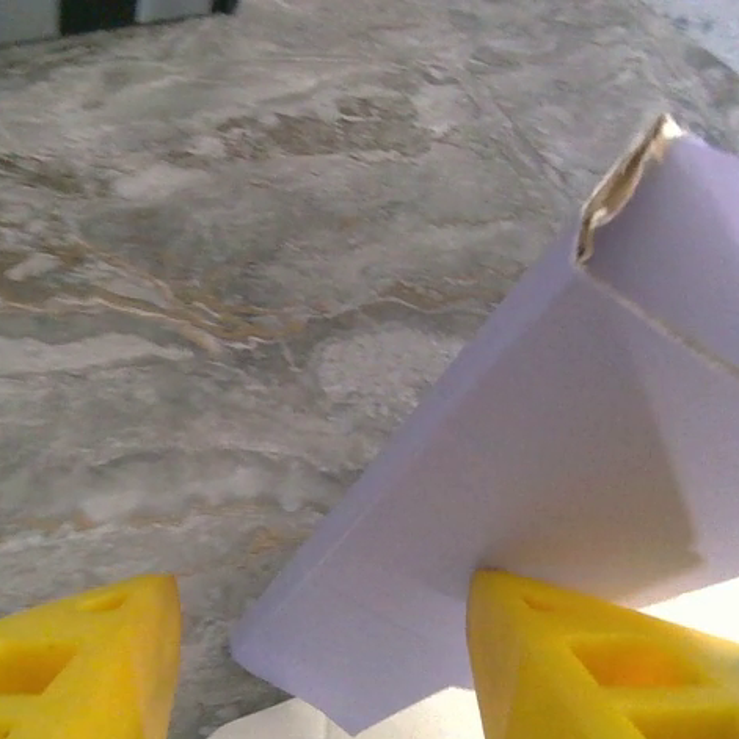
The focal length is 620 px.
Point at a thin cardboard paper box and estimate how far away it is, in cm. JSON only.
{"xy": [600, 451], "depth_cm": 7.2}
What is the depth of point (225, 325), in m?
0.21
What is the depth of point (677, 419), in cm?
6.6
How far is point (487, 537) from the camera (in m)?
0.09
